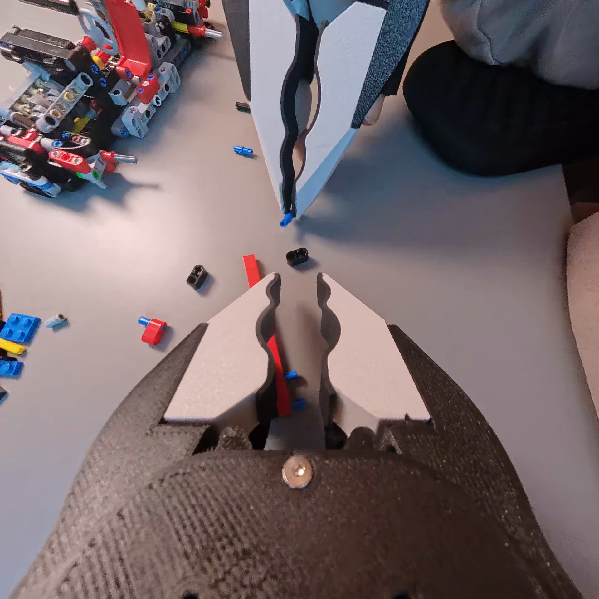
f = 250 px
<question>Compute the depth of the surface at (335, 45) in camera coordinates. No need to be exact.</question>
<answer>0.11 m</answer>
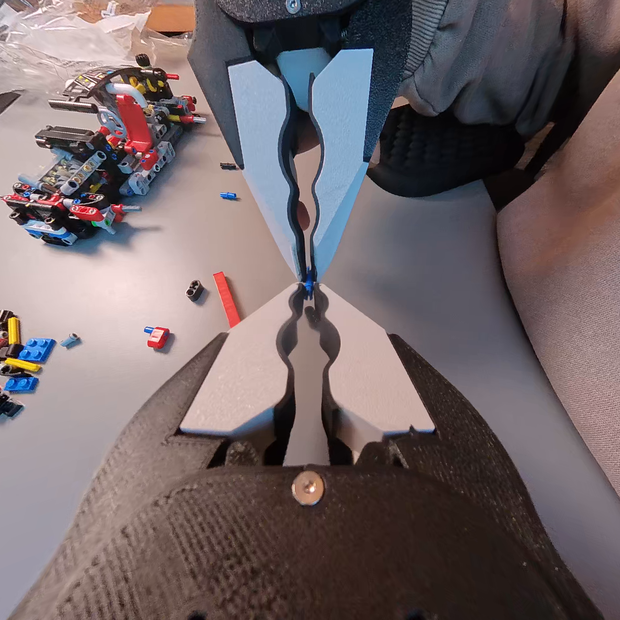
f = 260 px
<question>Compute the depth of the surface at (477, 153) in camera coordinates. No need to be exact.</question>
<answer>0.26 m</answer>
